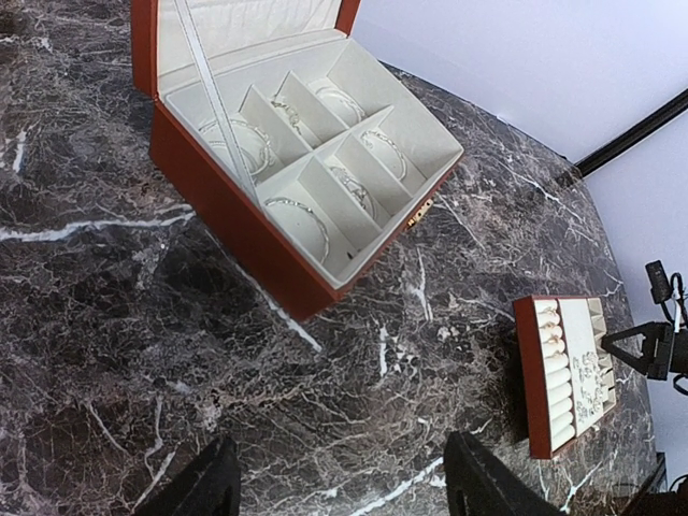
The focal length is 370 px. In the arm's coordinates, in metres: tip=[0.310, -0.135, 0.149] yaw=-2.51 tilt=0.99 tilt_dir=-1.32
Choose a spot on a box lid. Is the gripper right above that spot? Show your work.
Box lid: at (230, 26)
Going straight down, the gripper lands at: (230, 440)
Offset right in the image ≈ -0.059 m
Offset up in the image ≈ 0.259 m
Image right, in the arm's axes = (cos(yaw), sin(yaw)) = (cos(-2.51), sin(-2.51)) = (-0.807, -0.590)
Image up, in the arm's axes = (-sin(yaw), cos(yaw)) = (0.590, -0.807)
Move = offset right * image right + offset up * image up = -0.059 * (-0.807, -0.590) + 0.259 * (0.590, -0.807) = (0.200, -0.174) m
New position = tip + move = (0.310, -0.135) + (0.200, -0.174) = (0.510, -0.309) m
Length of the move = sqrt(0.200^2 + (-0.174)^2) = 0.265 m
Lined up (within 0.02 m)? 0.265 >= 0.02, so no
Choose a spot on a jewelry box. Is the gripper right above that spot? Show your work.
Jewelry box: at (299, 149)
Going straight down, the gripper lands at: (230, 440)
Offset right in the image ≈ 0.024 m
Offset up in the image ≈ 0.207 m
Image right, in the arm's axes = (cos(yaw), sin(yaw)) = (cos(-2.51), sin(-2.51)) = (-0.807, -0.590)
Image up, in the arm's axes = (-sin(yaw), cos(yaw)) = (0.590, -0.807)
Move = offset right * image right + offset up * image up = 0.024 * (-0.807, -0.590) + 0.207 * (0.590, -0.807) = (0.103, -0.181) m
New position = tip + move = (0.310, -0.135) + (0.103, -0.181) = (0.413, -0.316) m
Length of the move = sqrt(0.103^2 + (-0.181)^2) = 0.208 m
Lined up (within 0.02 m)? 0.208 >= 0.02, so no
